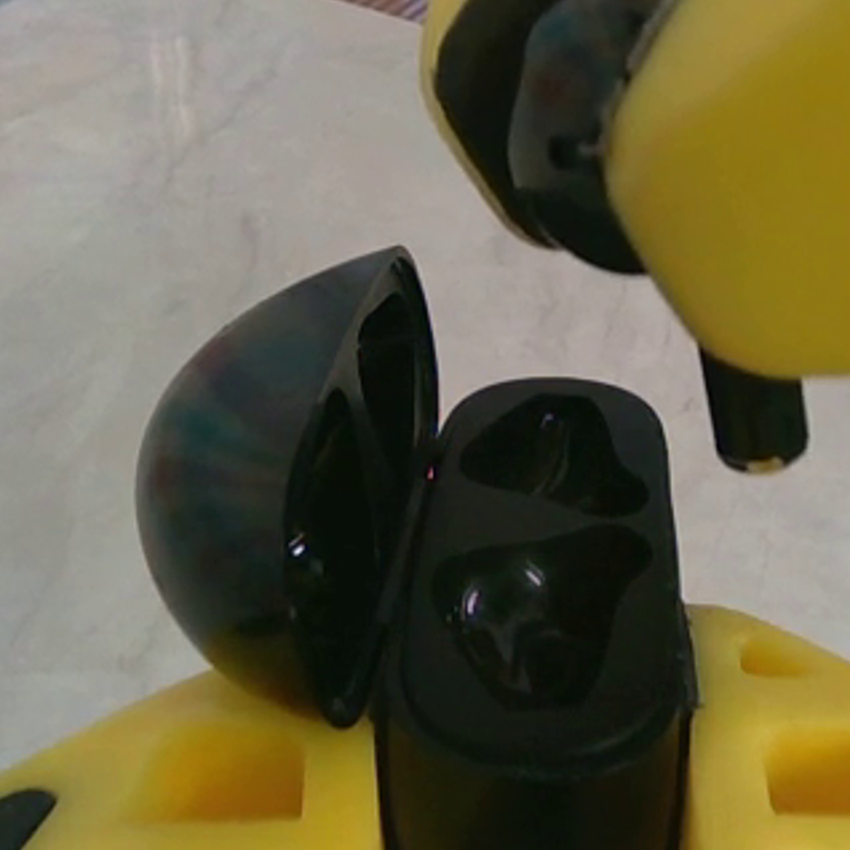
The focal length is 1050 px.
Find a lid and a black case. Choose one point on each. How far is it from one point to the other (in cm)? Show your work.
Lid: at (287, 439), depth ~ 6.4 cm
Black case: at (471, 584), depth ~ 7.4 cm
Offset in the image plane ~ 1.6 cm
Depth offset = 7.4 - 6.4 = 1.0 cm
Total distance = sqrt(offset in the image plane**2 + depth offset**2) = sqrt(1.6**2 + 1.0**2) = 1.9 cm
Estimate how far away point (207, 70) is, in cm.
62.0
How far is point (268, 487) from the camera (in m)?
0.06
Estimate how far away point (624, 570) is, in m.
0.08
